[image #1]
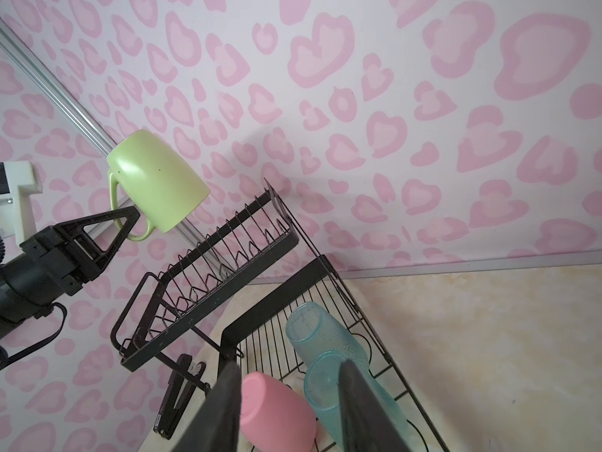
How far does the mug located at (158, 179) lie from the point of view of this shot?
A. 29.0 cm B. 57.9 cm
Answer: A.
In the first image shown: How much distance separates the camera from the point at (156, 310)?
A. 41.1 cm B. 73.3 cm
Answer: A.
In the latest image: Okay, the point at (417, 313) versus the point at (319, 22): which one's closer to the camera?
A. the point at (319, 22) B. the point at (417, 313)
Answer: A.
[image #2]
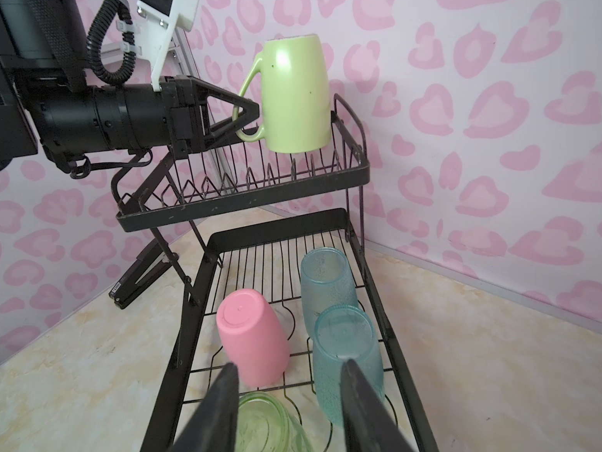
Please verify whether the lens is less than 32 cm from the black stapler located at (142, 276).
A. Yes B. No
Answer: B.
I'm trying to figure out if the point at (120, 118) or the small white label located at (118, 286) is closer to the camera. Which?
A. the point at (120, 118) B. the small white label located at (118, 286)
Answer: A.
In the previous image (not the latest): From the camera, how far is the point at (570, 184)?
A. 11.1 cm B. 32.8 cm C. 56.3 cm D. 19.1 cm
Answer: B.
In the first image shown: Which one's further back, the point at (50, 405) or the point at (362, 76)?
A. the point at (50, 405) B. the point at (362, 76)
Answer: A.
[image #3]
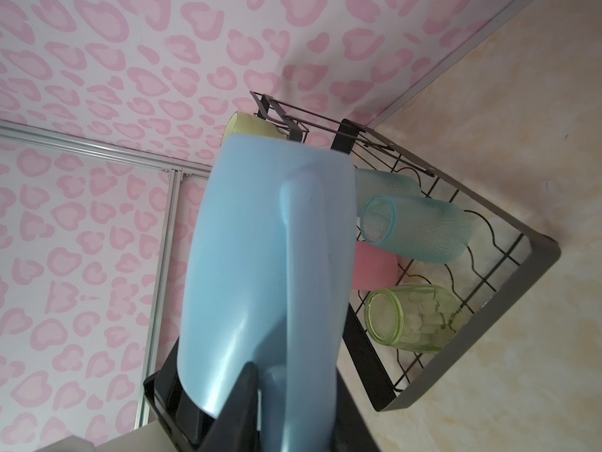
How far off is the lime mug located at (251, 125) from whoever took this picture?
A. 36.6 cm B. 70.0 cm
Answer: A.
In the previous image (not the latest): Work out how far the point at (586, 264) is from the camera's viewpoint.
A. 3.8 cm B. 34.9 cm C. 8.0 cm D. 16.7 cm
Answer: B.
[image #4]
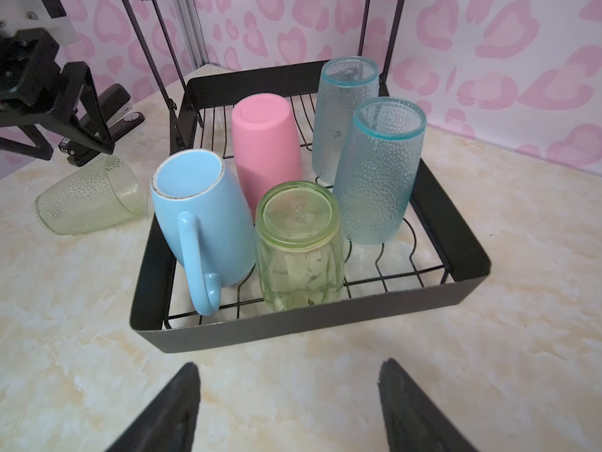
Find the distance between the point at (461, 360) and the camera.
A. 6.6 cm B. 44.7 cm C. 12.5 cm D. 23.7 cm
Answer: D.
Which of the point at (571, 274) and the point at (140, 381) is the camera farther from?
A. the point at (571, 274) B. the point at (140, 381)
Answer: A.
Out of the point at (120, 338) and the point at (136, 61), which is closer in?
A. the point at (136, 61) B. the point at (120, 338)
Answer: B.
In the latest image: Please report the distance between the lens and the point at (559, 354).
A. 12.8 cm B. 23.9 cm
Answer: B.
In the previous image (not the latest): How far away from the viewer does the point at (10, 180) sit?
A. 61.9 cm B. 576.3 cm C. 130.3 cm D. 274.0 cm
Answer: A.
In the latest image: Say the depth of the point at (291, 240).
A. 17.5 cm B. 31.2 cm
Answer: A.
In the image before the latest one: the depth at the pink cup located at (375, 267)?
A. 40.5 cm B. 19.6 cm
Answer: A.
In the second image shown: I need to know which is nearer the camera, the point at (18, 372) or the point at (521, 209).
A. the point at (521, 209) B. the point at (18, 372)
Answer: A.
